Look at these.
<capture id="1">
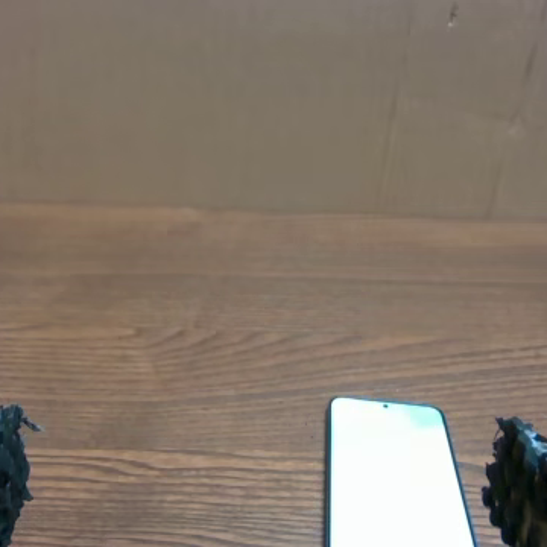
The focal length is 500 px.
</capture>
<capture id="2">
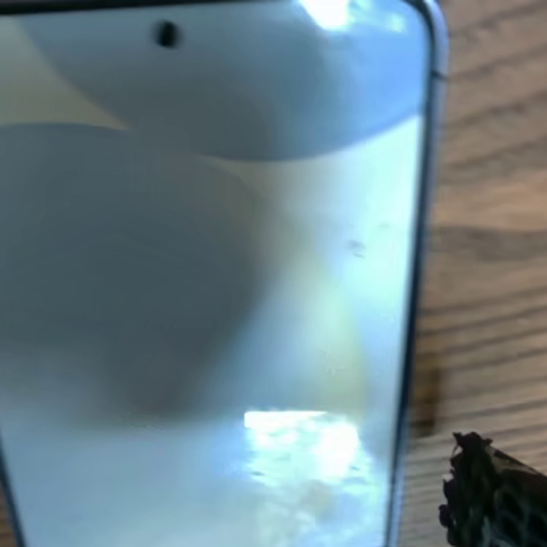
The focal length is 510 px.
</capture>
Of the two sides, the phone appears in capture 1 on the right.
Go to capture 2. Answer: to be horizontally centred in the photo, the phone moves right.
